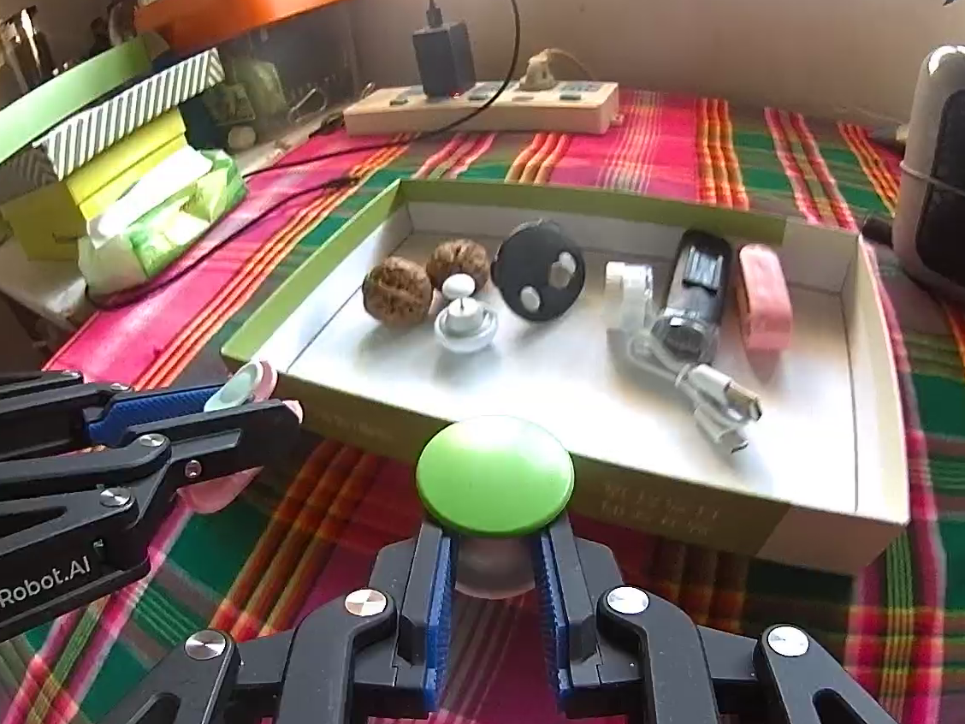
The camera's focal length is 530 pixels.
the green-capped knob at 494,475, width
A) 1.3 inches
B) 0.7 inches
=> A
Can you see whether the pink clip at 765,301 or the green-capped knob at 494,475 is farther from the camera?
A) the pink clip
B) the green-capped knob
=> A
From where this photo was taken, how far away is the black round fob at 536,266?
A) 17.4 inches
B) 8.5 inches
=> B
